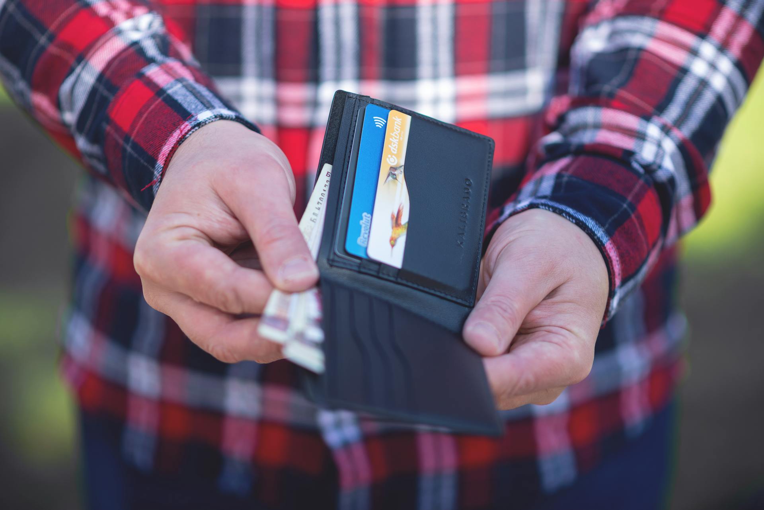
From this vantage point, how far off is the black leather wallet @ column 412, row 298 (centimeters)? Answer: 46.1
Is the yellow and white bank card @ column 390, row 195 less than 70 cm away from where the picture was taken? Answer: Yes.
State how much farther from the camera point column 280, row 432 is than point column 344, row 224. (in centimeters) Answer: 12.1
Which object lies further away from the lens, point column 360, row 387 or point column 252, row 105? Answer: point column 252, row 105
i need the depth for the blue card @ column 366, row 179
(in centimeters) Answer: 47.0
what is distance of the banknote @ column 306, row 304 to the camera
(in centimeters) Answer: 41.7
